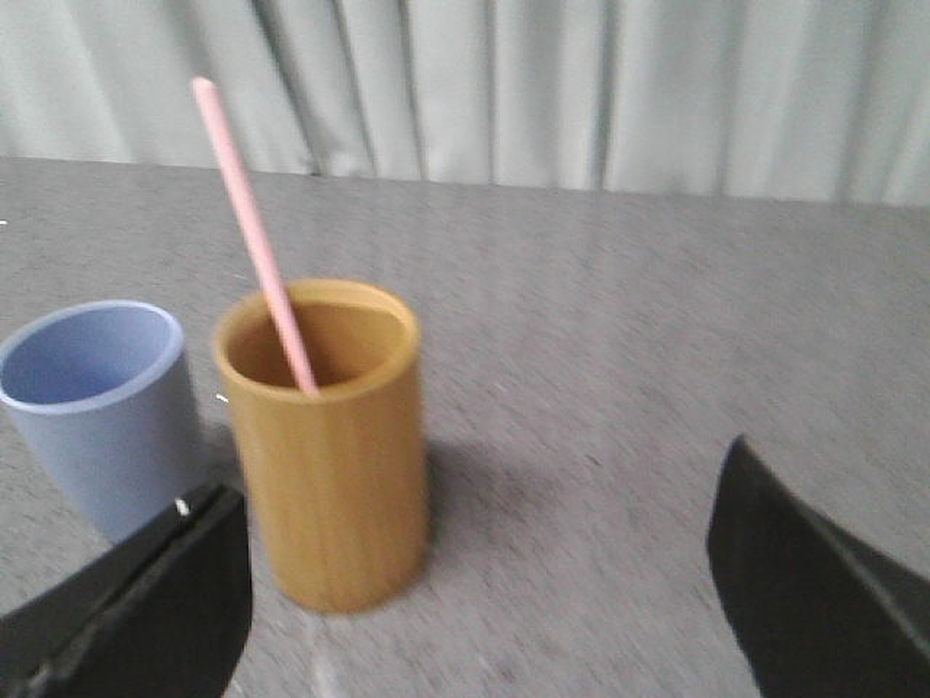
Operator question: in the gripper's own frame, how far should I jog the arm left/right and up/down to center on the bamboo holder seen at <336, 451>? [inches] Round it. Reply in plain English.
In the gripper's frame, pointing the fingers straight at the bamboo holder seen at <336, 451> calls for a shift of 2 in left and 3 in down.
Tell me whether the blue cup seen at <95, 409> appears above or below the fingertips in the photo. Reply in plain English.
In the photo, the blue cup seen at <95, 409> is above the fingertips.
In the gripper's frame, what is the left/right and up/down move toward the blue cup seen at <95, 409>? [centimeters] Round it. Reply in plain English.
In the gripper's frame, pointing the fingers straight at the blue cup seen at <95, 409> calls for a shift of 15 cm left and 6 cm down.
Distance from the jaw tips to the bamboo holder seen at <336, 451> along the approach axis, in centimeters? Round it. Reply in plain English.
Along where the gripper points, the separation between its tips and the bamboo holder seen at <336, 451> is 14 cm.
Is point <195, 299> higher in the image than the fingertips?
Yes.
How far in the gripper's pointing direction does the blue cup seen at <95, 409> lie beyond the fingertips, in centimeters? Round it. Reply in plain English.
Along where the gripper points, the separation between its tips and the blue cup seen at <95, 409> is 17 cm.
